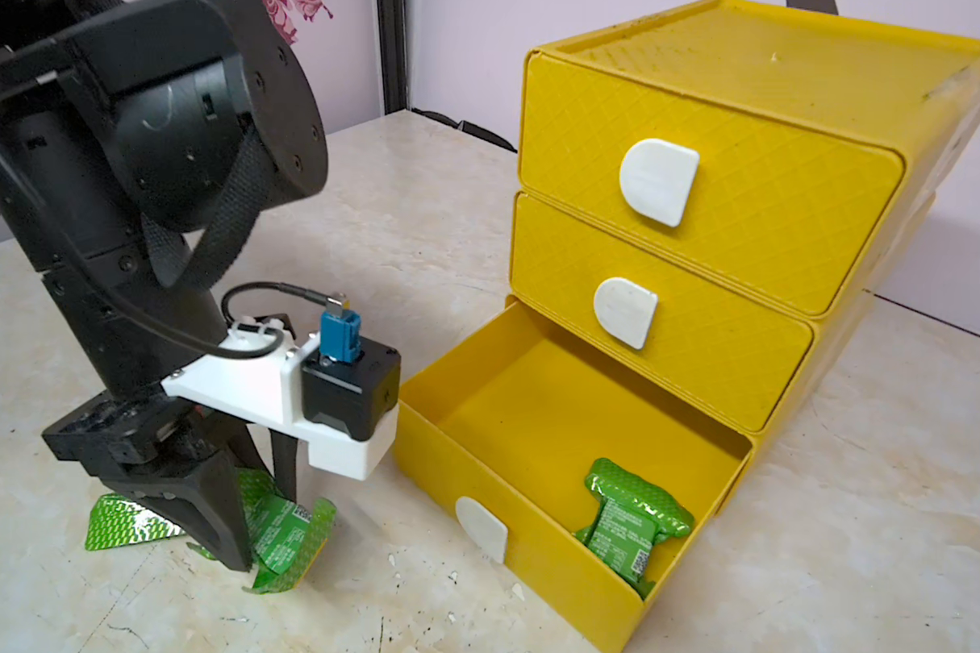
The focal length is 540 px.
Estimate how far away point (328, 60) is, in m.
0.82
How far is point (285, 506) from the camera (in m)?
0.30
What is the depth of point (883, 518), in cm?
35.9
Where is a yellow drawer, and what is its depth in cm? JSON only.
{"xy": [524, 404], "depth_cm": 42.5}
